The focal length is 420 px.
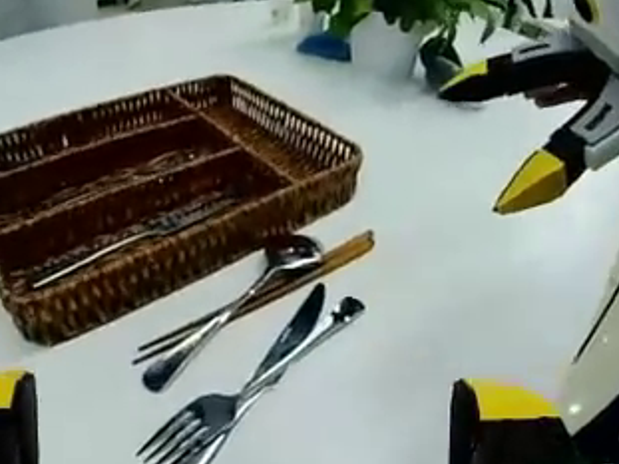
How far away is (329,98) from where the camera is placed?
69.0cm

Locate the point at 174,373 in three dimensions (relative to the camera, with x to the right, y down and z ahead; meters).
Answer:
(-0.093, 0.104, 0.281)

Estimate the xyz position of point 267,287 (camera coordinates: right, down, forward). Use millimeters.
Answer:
(-34, 47, 354)

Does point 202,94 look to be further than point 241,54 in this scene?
No

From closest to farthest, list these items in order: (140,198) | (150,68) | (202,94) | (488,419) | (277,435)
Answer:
(488,419) → (277,435) → (140,198) → (202,94) → (150,68)

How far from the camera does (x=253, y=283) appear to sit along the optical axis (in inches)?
14.04

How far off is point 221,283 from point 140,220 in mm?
108

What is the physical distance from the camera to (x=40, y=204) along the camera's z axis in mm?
382

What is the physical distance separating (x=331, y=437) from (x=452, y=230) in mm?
268

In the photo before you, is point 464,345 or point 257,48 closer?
point 464,345

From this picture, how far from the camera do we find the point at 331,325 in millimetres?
334

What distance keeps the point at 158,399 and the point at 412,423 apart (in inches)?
6.95

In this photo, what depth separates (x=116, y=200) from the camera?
0.361m

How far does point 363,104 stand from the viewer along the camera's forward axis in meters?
0.684

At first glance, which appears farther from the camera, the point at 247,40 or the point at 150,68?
the point at 247,40

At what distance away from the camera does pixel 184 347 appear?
0.981 feet

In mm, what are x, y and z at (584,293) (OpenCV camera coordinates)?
(294, 75, 378)

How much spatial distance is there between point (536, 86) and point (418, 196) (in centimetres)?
22.2

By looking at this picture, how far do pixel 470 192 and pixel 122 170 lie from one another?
1.381 ft

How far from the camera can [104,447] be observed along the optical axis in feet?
0.743

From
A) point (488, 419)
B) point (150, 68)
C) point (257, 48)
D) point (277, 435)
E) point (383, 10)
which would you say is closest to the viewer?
point (488, 419)

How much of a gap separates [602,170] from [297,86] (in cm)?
57.5

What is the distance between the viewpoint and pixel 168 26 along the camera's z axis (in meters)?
1.036
